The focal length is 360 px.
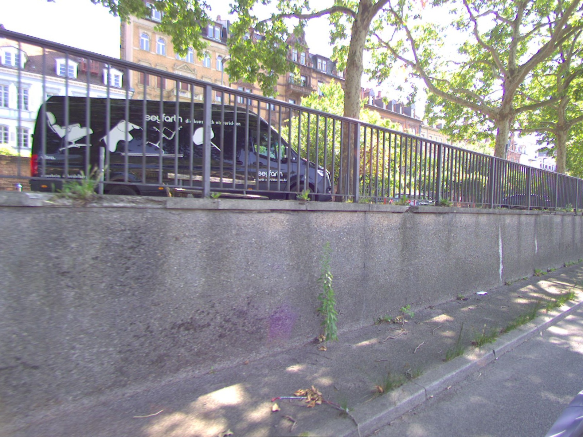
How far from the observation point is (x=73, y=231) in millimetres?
2487

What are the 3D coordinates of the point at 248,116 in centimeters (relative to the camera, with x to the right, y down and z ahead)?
(-41, -94, 348)

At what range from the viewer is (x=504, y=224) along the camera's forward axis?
687 centimetres

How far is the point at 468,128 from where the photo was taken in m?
26.9

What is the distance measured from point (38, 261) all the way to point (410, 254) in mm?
4183

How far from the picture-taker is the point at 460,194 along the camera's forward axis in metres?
6.15

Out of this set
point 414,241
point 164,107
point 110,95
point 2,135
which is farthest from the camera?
point 414,241

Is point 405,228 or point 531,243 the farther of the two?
point 531,243

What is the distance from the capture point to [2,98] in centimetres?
237

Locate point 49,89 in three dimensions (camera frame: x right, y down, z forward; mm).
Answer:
(-1635, -836, 2473)

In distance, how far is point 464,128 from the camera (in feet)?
82.3

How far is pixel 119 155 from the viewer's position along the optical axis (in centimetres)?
849

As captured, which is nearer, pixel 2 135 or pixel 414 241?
pixel 2 135

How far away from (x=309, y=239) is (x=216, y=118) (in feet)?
4.86

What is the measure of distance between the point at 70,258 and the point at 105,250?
21cm

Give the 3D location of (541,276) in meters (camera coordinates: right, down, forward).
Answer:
(5.47, 1.23, 7.79)

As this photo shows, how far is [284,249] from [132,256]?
1.42 m

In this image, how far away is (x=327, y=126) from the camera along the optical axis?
4100mm

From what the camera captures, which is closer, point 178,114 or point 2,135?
point 2,135

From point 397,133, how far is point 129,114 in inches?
136

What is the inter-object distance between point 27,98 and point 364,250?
136 inches

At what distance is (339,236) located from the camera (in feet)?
13.4

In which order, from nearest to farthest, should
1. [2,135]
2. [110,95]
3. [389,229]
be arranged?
[2,135]
[110,95]
[389,229]
